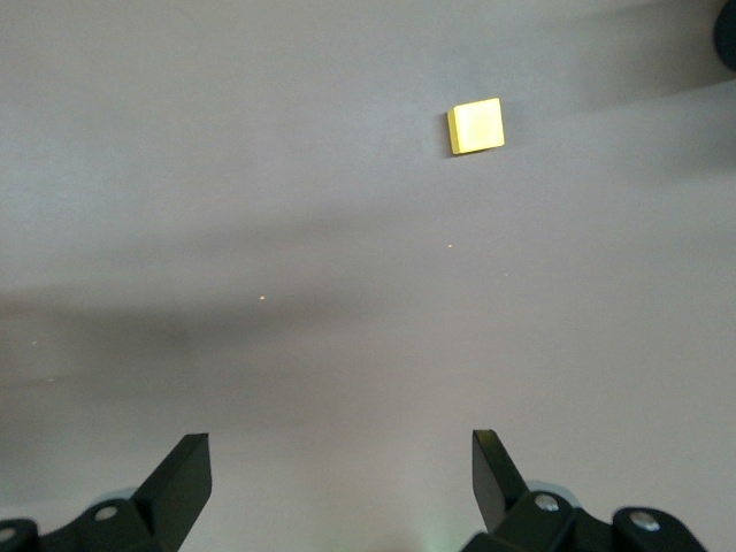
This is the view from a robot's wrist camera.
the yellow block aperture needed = 5 centimeters
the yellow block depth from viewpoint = 48 centimeters
